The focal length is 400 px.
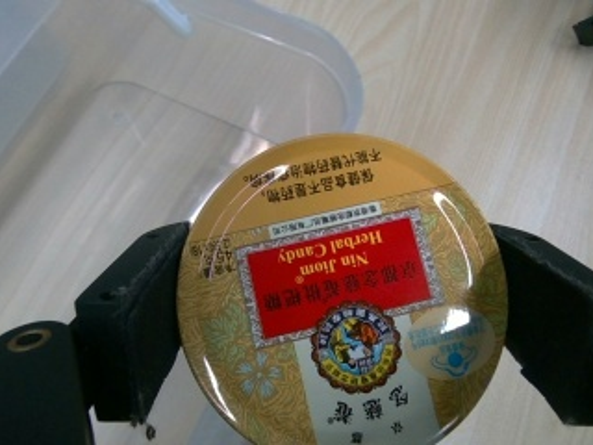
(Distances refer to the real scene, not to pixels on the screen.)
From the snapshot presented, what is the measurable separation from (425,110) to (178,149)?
0.534 feet

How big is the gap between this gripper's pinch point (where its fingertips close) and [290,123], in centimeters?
16.6

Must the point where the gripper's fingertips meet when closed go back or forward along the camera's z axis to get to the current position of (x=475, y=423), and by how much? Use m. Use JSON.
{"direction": "forward", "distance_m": 0.098}

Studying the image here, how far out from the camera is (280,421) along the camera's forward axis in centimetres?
7.7

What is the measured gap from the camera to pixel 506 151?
0.841ft

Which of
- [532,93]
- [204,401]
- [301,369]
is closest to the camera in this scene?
[301,369]

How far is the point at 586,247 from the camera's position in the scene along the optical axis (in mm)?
237

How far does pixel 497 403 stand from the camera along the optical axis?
21.4 centimetres

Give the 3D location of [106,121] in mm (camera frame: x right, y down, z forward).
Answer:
(-124, -66, 264)

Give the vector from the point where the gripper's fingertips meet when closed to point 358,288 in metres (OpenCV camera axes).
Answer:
(0.002, 0.006, -0.033)

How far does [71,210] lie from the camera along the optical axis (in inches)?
9.71

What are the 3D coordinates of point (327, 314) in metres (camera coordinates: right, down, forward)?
(0.006, 0.018, 0.080)

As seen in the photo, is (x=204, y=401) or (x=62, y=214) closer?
(x=204, y=401)

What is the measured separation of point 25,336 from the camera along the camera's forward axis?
6.5 centimetres

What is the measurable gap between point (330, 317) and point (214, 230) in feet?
0.10

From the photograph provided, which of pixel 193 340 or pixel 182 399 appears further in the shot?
pixel 182 399

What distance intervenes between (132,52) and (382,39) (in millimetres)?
174

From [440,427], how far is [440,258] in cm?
3.3

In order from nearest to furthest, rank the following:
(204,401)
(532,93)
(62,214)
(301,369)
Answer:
(301,369) → (204,401) → (62,214) → (532,93)

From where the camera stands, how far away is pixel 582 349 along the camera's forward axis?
0.224 ft

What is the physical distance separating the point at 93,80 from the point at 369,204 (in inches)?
10.26

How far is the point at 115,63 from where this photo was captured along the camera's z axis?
27.6 cm

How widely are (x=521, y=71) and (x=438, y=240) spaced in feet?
0.83

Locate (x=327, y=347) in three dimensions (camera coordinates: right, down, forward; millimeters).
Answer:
(6, 25, 79)

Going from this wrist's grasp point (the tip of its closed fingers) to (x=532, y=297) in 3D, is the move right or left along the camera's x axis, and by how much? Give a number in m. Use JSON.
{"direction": "right", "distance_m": 0.037}

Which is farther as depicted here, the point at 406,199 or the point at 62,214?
the point at 62,214

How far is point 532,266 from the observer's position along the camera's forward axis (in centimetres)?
8.1
